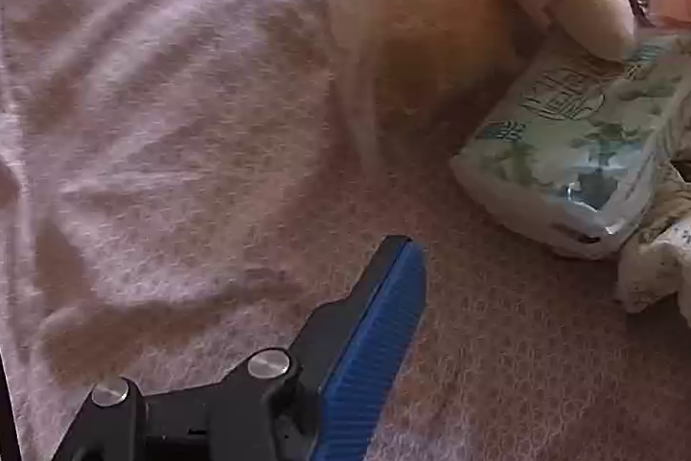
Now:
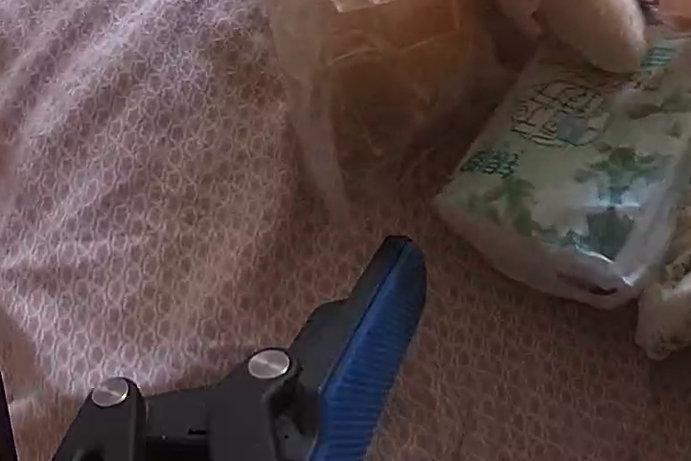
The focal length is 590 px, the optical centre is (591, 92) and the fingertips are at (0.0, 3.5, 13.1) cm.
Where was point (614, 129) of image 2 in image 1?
[606, 108]
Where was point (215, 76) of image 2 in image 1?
[269, 45]
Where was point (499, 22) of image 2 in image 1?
[516, 14]
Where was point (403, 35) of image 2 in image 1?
[439, 17]
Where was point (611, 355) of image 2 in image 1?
[594, 308]
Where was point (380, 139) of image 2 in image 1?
[411, 103]
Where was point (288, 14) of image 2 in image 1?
out of view
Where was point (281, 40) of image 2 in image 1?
[336, 14]
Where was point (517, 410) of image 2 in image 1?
[507, 350]
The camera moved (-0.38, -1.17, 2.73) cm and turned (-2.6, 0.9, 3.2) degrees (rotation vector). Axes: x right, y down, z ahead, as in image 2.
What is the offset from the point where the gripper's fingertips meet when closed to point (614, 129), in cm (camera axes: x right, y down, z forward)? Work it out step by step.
Match in image 1: (606, 108)
Lens distortion: small
With the camera's turn undone = (606, 108) rotated by (2.6, -0.9, -3.2) degrees = (597, 81)
Parallax in y = 81 - 129 = -48 px
Pixels from centre = 81 - 92 = -11 px
Depth = (focal length * move down - pixels from centre * move ahead) / parallax = (590 * (-1.17) - (-11) * 2.73) / (-48) = (-690.3 - (-30.03)) / (-48) = -660.27 / (-48) = 13.8 cm
Right of the camera = (x - centre x) * depth / focal length = (614 - 591) * 13.8 / 590 = 0.5 cm
Down from the camera = (y - centre y) * depth / focal length = (129 - 92) * 13.8 / 590 = 0.9 cm
From the fingertips = (right, down, depth) - fingertips = (0.5, 0.9, 13.8) - (0.0, 3.5, 13.1) = (0.5, -2.6, 0.7) cm
Between the fingers? no
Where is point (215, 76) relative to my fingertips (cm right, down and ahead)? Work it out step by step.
Match in image 1: (269, 45)
Lens distortion: large, but it mostly cancels out here
With the camera's turn undone = (269, 45) rotated by (2.6, -0.9, -3.2) degrees = (253, 36)
Parallax in y = 36 - 76 = -40 px
Pixels from centre = 36 - 92 = -56 px
Depth = (focal length * move down - pixels from centre * move ahead) / parallax = (590 * (-1.17) - (-56) * 2.73) / (-40) = (-690.3 - (-152.88)) / (-40) = -537.42 / (-40) = 13.4 cm
Right of the camera ~ -10.0 cm
Down from the camera ~ -0.4 cm
From the fingertips = (right, down, depth) - fingertips = (-10.0, -0.4, 13.4) - (0.0, 3.5, 13.1) = (-10.0, -3.9, 0.3) cm
Between the fingers? no
